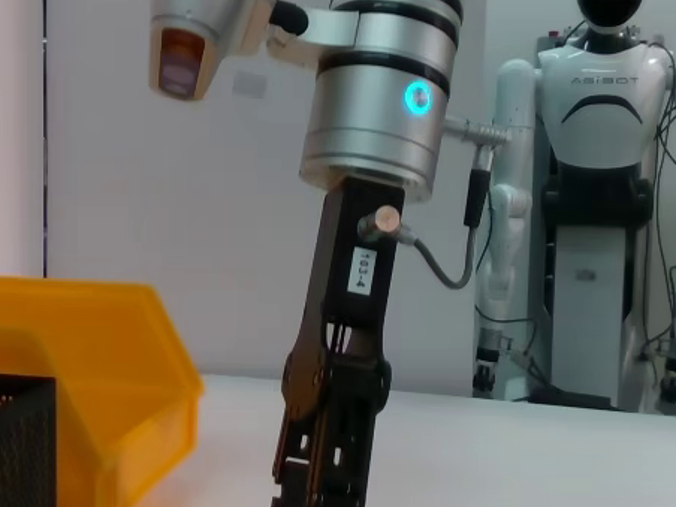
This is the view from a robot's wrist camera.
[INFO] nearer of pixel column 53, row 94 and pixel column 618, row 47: pixel column 53, row 94
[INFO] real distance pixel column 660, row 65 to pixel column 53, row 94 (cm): 167.9
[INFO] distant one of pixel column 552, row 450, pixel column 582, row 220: pixel column 582, row 220
